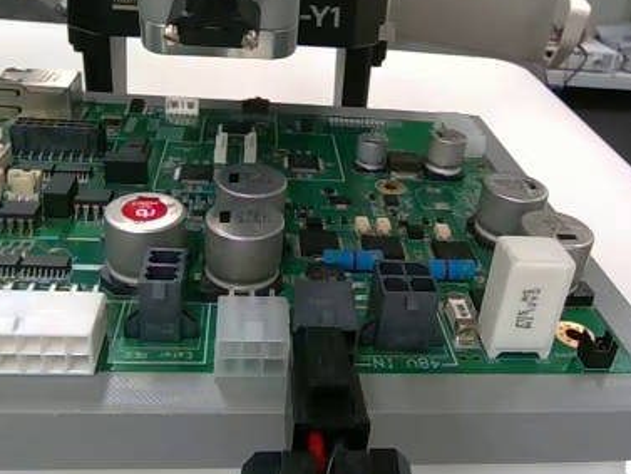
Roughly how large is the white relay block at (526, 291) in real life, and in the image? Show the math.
Actual span ~ 2.4 cm
Edge pixels: (513, 351), (539, 238)
Span in pixels = sqrt((539 - 513)**2 + (351 - 238)**2) = 116 px
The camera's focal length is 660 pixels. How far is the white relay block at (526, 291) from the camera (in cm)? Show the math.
Depth = focal length * actual span / span in pixels = 660 * 2.4 / 116 = 13.7 cm
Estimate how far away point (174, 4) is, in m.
0.159
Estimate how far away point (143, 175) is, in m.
0.194
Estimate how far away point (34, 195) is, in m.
0.176
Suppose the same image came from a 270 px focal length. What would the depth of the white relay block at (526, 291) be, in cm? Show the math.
Depth = focal length * actual span / span in pixels = 270 * 2.4 / 116 = 5.6 cm
